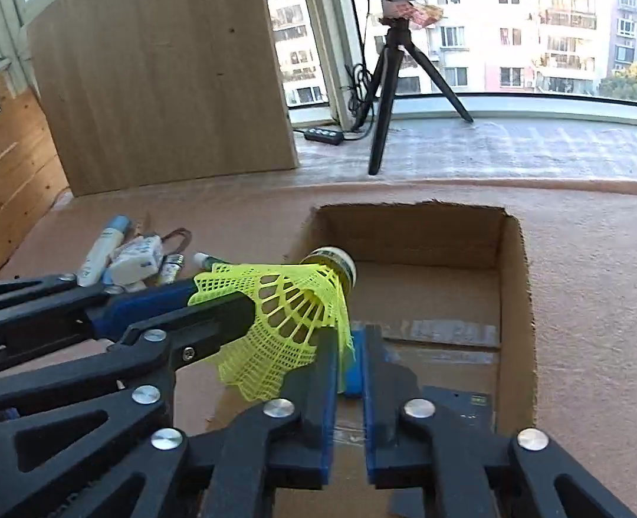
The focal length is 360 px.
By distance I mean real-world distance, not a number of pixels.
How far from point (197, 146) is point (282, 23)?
240 millimetres

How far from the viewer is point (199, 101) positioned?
1.540 ft

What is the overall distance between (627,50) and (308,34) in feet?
1.77

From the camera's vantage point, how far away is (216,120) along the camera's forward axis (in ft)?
1.58

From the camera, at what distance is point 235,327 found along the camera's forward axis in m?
0.12

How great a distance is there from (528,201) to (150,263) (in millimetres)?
407

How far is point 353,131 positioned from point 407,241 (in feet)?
0.98

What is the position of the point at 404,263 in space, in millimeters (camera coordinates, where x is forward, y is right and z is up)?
(315, 75, -4)

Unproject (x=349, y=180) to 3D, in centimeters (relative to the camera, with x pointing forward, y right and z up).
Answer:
(44.2, 3.8, 9.7)

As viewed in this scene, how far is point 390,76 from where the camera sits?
15.52 inches

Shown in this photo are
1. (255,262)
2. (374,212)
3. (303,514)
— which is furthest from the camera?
(255,262)

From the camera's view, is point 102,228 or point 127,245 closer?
point 127,245

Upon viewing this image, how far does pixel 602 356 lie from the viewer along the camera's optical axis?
204mm

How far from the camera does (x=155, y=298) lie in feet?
0.43

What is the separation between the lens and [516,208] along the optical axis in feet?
1.11

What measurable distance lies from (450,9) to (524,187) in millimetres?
307

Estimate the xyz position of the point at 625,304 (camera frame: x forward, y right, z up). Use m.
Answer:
(0.224, 0.257, -0.042)

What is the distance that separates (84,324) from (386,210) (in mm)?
233

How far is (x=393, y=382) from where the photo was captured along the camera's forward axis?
0.09 m

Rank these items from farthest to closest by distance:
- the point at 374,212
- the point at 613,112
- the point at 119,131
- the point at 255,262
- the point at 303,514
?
the point at 119,131 → the point at 613,112 → the point at 255,262 → the point at 374,212 → the point at 303,514

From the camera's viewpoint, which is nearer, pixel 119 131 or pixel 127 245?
pixel 127 245

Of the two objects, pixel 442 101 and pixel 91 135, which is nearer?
pixel 442 101

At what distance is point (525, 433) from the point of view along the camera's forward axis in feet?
0.20
